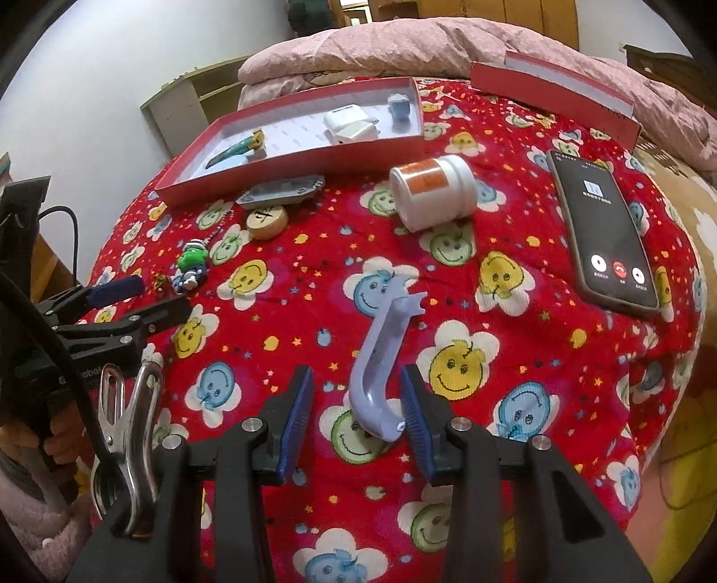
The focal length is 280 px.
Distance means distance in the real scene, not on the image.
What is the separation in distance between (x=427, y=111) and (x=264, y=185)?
201mm

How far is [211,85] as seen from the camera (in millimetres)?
1047

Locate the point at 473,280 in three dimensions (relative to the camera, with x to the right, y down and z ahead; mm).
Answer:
(62, -12, 141)

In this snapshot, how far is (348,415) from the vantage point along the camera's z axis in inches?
4.69

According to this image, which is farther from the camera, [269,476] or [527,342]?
[527,342]

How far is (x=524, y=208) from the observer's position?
0.157 m

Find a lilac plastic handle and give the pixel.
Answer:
(381, 354)

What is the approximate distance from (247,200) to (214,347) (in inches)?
4.57

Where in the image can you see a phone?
(605, 233)

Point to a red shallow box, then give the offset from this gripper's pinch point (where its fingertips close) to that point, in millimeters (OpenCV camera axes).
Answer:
[287, 159], offset (-57, -147, 62)

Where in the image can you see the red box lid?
[554, 97]

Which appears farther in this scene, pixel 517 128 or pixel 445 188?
pixel 517 128

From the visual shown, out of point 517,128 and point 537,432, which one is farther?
point 517,128

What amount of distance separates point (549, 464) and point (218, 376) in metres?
0.161

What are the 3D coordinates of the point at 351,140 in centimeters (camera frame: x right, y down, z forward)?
(-0.6, -12.9, 19.5)

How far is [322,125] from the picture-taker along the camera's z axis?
266mm

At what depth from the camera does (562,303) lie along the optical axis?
4.62 inches

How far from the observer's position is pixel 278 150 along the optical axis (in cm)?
25.5

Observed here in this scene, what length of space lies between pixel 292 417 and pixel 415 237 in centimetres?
12.5

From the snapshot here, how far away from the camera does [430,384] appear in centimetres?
12.1

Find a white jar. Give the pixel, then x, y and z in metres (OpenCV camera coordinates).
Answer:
[433,191], at (0.040, -0.060, 0.137)

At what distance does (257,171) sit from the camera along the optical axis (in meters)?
0.203
